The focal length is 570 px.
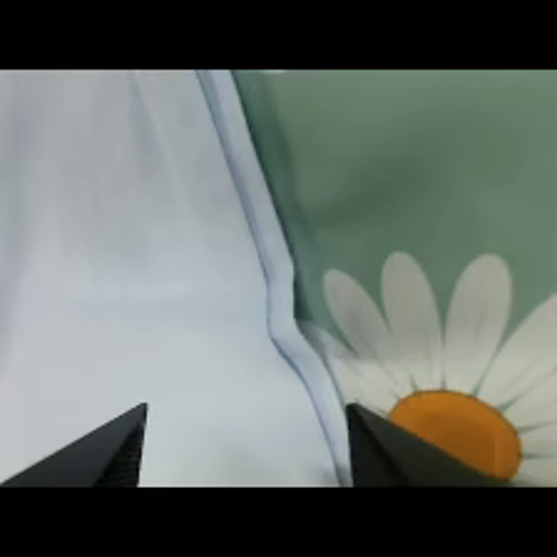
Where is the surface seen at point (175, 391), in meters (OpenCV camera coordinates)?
(-0.025, 0.031, 0.218)

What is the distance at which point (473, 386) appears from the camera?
0.16 metres

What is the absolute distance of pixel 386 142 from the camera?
0.14 meters

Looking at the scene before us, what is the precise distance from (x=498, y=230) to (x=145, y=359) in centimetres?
13.3

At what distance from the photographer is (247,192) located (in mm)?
161

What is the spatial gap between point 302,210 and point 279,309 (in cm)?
3.4

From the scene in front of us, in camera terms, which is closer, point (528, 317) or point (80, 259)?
point (528, 317)

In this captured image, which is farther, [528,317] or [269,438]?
[269,438]

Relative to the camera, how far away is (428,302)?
0.15 metres

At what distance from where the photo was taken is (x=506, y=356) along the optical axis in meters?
0.15

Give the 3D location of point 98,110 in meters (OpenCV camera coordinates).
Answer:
(-0.043, -0.060, 0.171)

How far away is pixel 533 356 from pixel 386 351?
3.8cm

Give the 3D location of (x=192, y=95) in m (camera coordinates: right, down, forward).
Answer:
(-0.013, -0.058, 0.154)

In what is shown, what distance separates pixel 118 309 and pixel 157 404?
0.04 meters

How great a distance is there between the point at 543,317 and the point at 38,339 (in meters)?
0.19

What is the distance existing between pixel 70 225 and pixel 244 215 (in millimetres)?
70

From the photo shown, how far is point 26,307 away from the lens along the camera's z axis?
235 mm

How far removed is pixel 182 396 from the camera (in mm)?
217

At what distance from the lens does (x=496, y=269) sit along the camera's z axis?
0.456 feet

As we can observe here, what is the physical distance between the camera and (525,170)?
126 mm

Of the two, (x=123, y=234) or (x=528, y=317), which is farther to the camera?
(x=123, y=234)
